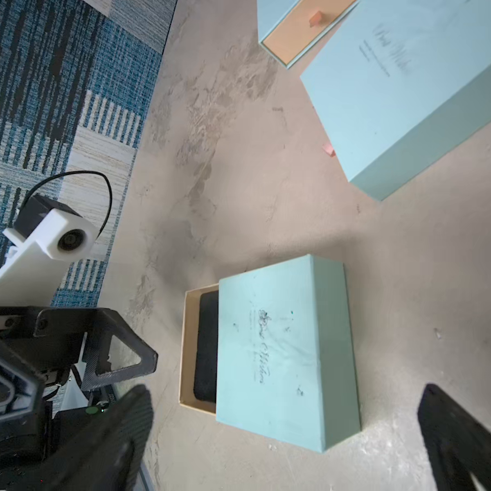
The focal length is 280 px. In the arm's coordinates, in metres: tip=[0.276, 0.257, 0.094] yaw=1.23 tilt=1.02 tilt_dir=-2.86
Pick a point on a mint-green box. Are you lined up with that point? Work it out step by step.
Mint-green box: at (287, 382)
Going straight down, the gripper lands at: (387, 378)
Error right in the picture ~ -0.044 m
Error up in the picture ~ -0.004 m
Picture right, in the arm's axes = (cos(yaw), sin(yaw)) = (cos(1.23), sin(1.23)) = (0.334, 0.942)
Picture up, in the arm's axes = (-sin(yaw), cos(yaw)) = (-0.942, 0.334)
Move = error right * picture right + error up * picture up = -0.044 * (0.334, 0.942) + (-0.004) * (-0.942, 0.334) = (-0.011, -0.043) m
New position = tip + move = (0.276, 0.257) + (-0.011, -0.043) = (0.265, 0.214) m
Length of the move = sqrt((-0.011)**2 + (-0.043)**2) = 0.044 m
Lined up (within 0.02 m)? 0.044 >= 0.02, so no
